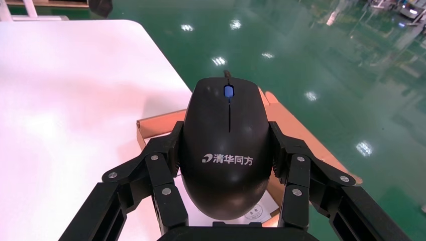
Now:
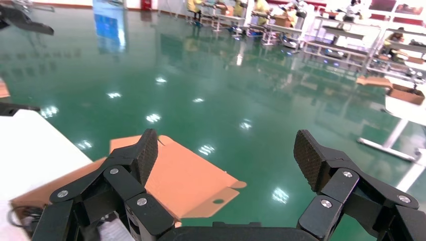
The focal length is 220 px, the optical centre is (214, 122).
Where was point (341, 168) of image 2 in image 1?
on the gripper
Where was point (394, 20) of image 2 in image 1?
out of view
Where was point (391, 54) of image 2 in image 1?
out of view
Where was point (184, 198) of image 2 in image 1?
hidden
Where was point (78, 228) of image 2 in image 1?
on the gripper
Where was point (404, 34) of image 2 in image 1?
out of view
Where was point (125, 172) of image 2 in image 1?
on the gripper
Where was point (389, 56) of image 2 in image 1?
out of view
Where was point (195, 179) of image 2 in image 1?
hidden
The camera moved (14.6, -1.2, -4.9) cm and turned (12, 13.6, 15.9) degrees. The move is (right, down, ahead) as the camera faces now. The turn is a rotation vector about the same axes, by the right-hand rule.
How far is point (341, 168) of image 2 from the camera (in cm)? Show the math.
In image 1: it moves with the camera, so can't triangulate
Estimated depth ≈ 10.2 cm
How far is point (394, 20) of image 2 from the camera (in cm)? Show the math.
In image 1: out of view, so can't triangulate
Estimated depth ≈ 378.7 cm
